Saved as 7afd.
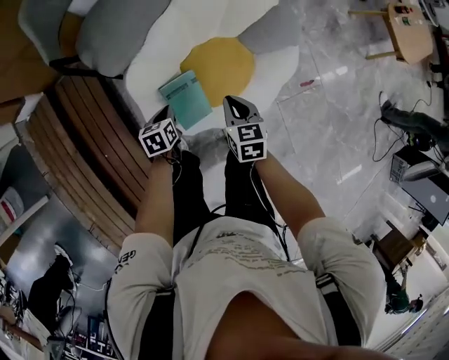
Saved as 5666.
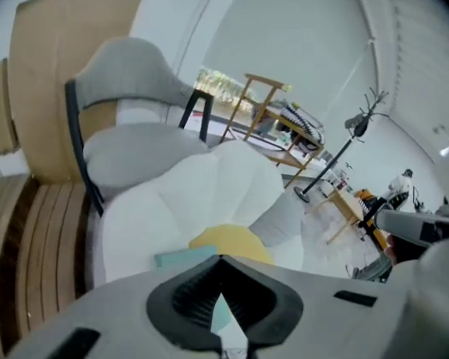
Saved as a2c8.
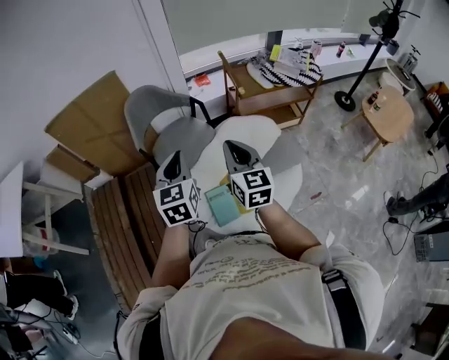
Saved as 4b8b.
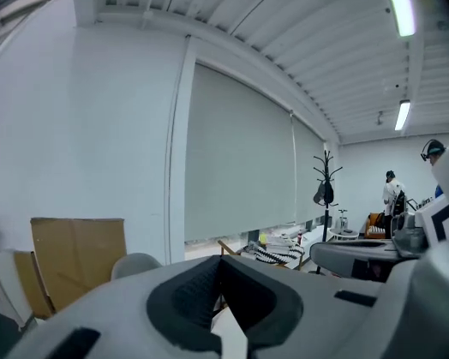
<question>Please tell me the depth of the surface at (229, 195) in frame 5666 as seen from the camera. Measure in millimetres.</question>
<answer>543 mm.</answer>
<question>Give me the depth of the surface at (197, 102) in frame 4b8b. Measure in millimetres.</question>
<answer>1114 mm, roughly.</answer>
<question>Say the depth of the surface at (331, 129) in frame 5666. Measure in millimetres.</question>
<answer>1767 mm or so.</answer>
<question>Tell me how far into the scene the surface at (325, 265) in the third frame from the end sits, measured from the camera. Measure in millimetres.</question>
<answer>I'd say 942 mm.</answer>
